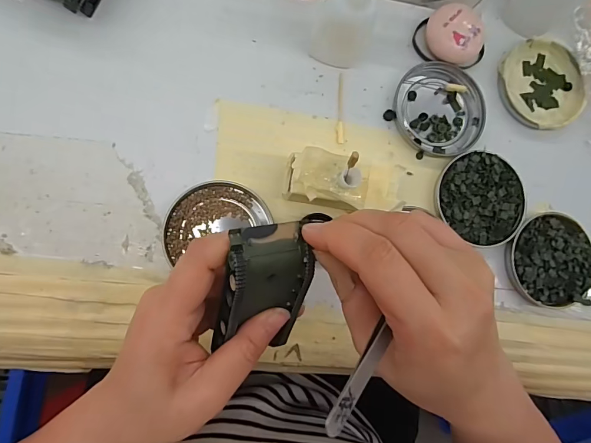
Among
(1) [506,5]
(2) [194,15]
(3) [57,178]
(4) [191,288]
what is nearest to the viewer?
(4) [191,288]

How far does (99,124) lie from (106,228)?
0.08 metres

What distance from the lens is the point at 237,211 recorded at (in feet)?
0.95

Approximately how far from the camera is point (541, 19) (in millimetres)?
328

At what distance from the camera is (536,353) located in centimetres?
31.0

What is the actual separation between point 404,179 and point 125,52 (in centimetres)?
24.0

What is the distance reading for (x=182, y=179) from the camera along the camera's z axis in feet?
0.94

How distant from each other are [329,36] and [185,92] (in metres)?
0.12

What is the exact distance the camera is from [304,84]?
12.14 inches

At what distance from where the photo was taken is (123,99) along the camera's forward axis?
0.939 feet

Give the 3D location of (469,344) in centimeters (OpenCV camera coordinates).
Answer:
(7.0, 5.0, 15.3)

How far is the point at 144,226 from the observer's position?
0.28 m

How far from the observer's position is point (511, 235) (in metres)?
0.32

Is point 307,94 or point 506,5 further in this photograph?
point 506,5

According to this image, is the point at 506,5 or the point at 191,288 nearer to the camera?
the point at 191,288

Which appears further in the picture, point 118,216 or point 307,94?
point 307,94

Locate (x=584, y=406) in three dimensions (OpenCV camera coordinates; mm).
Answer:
(672, 431, 885)

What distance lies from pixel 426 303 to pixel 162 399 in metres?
0.13

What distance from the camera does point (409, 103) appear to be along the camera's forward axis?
12.65 inches

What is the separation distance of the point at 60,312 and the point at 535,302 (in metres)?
0.37

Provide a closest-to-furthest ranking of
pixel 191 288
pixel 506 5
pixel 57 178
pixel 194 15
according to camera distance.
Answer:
pixel 191 288, pixel 57 178, pixel 194 15, pixel 506 5

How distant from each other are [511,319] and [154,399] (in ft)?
0.93

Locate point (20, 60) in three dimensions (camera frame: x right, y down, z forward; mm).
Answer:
(-201, -118, 279)
